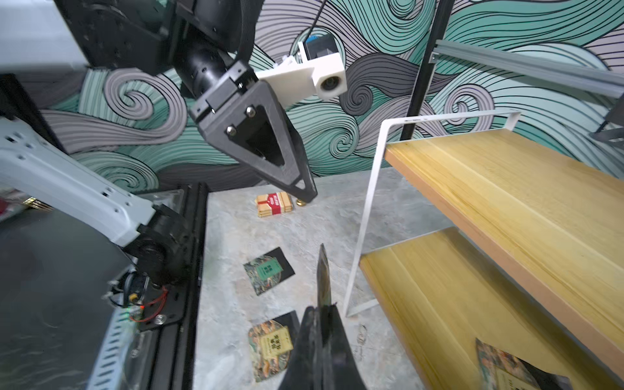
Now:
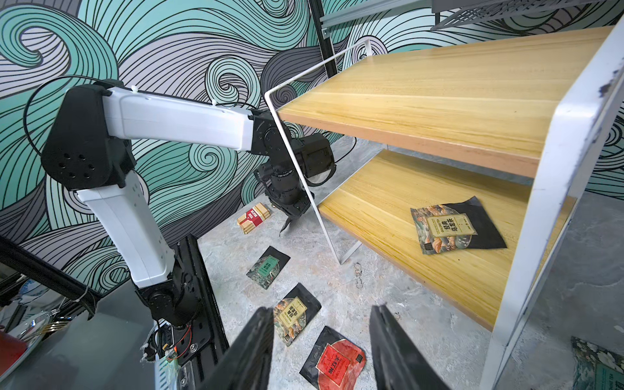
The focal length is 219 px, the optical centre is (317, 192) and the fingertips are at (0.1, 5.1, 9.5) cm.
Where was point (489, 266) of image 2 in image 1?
out of view
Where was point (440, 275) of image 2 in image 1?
out of view
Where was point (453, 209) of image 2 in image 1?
[532, 376]
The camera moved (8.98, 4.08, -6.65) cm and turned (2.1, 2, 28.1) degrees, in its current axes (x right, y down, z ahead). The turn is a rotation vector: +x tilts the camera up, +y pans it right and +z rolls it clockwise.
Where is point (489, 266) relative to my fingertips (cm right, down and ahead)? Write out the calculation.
In image 1: out of view, so can't triangulate
Estimated depth ~ 23.0 cm
Right of the camera ~ 18.1 cm
Down from the camera ~ 7.2 cm
Offset = (right, down, depth) - fingertips = (18.1, 7.2, 23.0) - (0.1, 5.1, 9.5) = (18.0, 2.1, 13.5) cm
Is that point where the fingertips would close? no
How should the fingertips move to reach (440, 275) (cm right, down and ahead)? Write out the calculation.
In image 1: out of view, so can't triangulate
Estimated depth ~ 24.0 cm
Right of the camera ~ 13.5 cm
Down from the camera ~ 8.5 cm
Offset = (right, down, depth) - fingertips = (13.5, 8.5, 24.0) - (0.1, 5.1, 9.5) = (13.4, 3.4, 14.5) cm
Is that point where the fingertips would close? no
